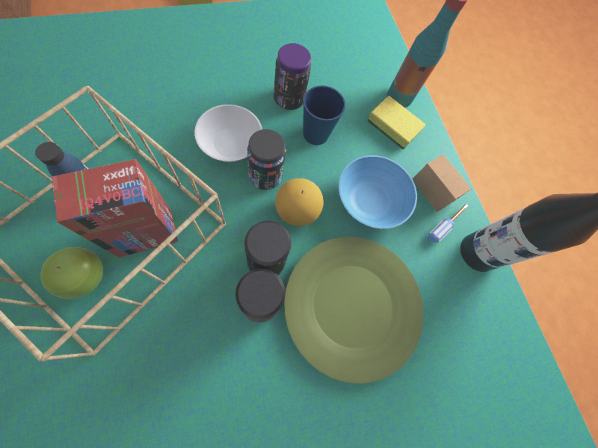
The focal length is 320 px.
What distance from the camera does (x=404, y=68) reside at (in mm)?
634

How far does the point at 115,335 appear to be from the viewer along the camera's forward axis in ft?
1.629

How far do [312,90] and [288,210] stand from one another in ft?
0.758

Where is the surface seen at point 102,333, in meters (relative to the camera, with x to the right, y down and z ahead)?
(-0.303, 0.169, 0.496)

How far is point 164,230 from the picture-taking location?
0.491 meters

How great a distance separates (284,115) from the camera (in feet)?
2.197

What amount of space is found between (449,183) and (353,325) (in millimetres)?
308

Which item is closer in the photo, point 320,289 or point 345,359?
point 345,359

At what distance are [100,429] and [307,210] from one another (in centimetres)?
43.8

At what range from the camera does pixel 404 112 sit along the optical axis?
0.673m

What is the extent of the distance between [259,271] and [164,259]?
0.205 m

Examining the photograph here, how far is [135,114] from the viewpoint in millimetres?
629

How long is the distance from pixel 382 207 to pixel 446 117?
1.471 meters

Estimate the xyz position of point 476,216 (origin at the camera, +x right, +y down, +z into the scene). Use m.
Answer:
(0.356, -0.016, 0.643)

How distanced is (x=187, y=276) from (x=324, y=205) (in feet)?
0.904

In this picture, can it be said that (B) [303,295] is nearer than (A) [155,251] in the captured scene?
No

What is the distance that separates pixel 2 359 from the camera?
1.539ft

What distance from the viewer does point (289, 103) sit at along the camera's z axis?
65.0cm

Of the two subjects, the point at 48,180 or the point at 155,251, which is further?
the point at 48,180

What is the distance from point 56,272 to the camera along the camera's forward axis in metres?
0.451

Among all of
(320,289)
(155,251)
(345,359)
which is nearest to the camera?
(155,251)

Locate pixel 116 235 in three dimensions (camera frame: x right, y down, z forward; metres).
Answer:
(-0.258, 0.016, 0.454)

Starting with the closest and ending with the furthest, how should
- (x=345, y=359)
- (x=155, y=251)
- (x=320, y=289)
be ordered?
(x=155, y=251) → (x=345, y=359) → (x=320, y=289)
